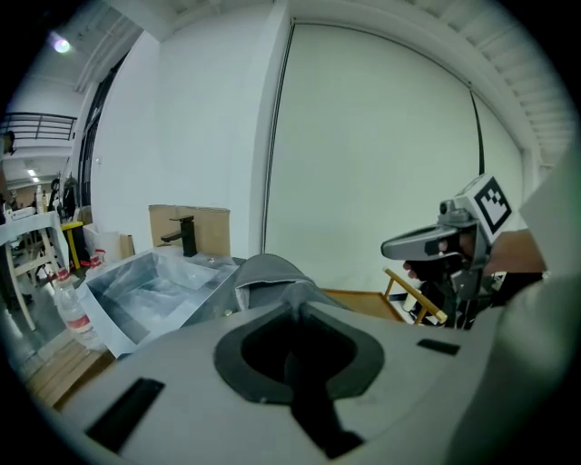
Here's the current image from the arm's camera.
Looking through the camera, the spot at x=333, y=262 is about 75.5 cm away.
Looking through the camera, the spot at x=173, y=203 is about 57.9 cm away.
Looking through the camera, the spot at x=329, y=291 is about 61.3 cm away.
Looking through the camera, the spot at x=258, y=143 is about 51.0 cm away.
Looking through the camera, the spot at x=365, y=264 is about 75.0 cm away.
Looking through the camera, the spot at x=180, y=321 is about 21.9 cm away.
